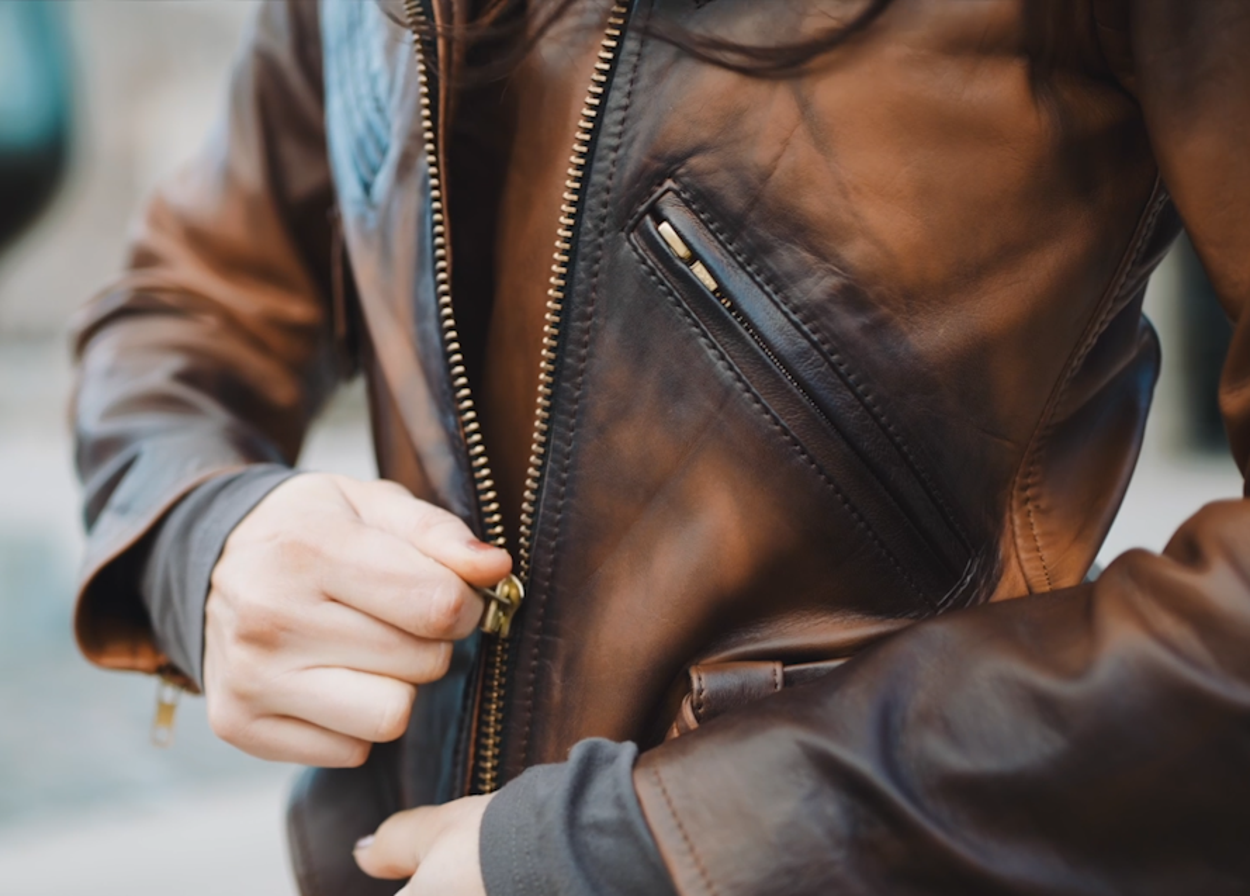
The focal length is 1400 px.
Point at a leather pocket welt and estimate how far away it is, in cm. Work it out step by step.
Position in the image: (807, 397)
Edge pixels: (651, 203), (959, 587)
Span in pixels = √((959 - 651)² + (587 - 203)²) = 492 px
Physical span ≈ 18.4 cm
Depth = focal length × physical span / span in pixels = 1400 × 18.4 / 492 = 52.4 cm
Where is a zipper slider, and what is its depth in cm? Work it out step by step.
Position in the image: (688, 258)
Edge pixels: (660, 222), (722, 297)
Span in pixels = √((722 - 660)² + (297 - 222)²) = 97 px
Physical span ≈ 3.6 cm
Depth = focal length × physical span / span in pixels = 1400 × 3.6 / 97 = 52.0 cm
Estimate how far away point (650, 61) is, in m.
0.53
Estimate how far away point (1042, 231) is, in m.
0.51
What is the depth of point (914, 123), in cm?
50.3
